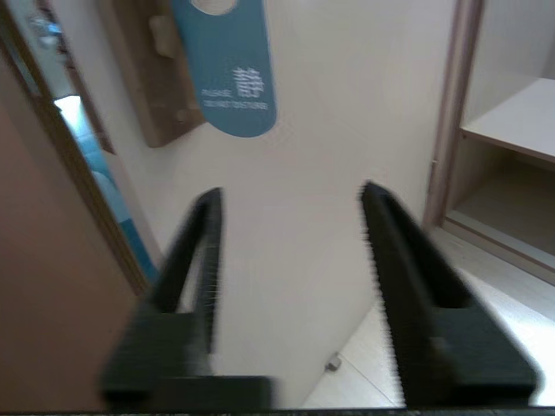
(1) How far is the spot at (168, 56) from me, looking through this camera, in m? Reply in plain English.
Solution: The z-distance from the camera to the spot at (168, 56) is 0.333 meters.
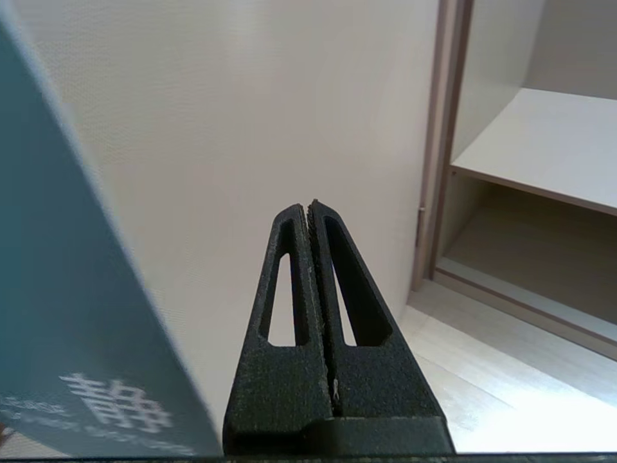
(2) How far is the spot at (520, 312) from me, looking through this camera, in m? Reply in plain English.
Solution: The z-distance from the camera to the spot at (520, 312) is 1.075 meters.
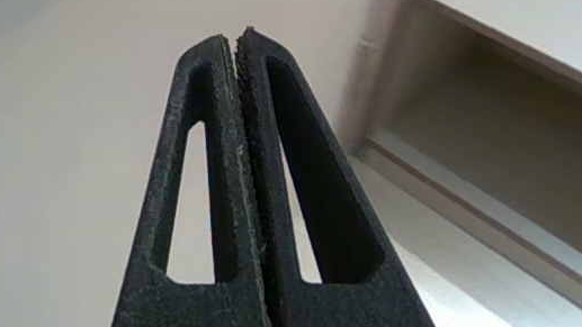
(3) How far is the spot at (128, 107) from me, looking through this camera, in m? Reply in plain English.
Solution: The z-distance from the camera to the spot at (128, 107) is 0.566 meters.
